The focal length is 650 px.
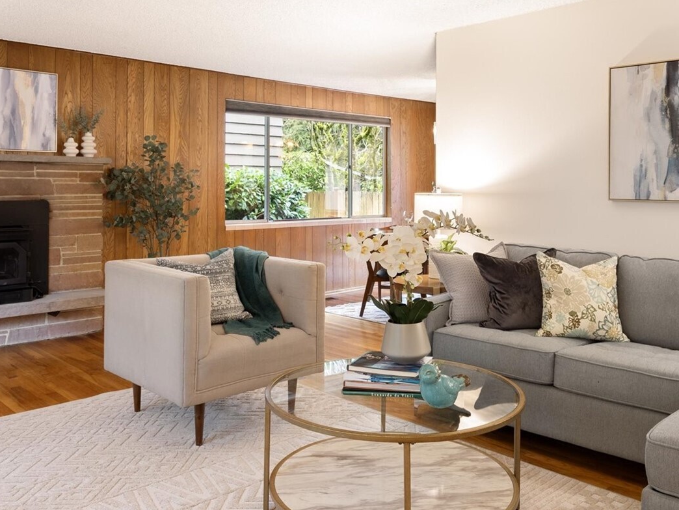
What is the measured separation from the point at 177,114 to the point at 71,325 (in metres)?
2.21

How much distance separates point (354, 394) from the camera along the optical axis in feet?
7.92

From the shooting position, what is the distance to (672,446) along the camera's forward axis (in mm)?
1931

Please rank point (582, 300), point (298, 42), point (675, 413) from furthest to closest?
point (298, 42) → point (582, 300) → point (675, 413)

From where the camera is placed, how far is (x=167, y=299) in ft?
10.2

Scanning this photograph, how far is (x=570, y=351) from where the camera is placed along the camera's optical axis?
9.74ft

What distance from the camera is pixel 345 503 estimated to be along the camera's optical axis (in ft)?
7.69

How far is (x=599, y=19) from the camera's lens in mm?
3974

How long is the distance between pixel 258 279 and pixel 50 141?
9.18 feet

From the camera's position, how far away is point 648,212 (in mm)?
3803

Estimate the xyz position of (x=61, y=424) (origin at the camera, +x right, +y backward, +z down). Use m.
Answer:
(-1.45, -3.42, 0.89)

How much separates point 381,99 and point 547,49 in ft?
13.3

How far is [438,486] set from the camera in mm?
2454

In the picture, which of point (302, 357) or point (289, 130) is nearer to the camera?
point (302, 357)

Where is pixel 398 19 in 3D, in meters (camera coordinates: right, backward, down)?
(0.41, -4.54, -1.64)

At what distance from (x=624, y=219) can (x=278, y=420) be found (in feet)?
7.82

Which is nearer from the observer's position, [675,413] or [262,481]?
[675,413]

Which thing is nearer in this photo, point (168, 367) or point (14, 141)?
point (168, 367)

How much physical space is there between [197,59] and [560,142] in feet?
11.2

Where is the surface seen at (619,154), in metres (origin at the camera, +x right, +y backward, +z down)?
(1.69, -3.88, -0.61)

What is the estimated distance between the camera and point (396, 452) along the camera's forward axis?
2819 mm

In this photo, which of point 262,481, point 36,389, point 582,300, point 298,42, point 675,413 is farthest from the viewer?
point 298,42

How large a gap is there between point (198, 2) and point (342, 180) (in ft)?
13.1
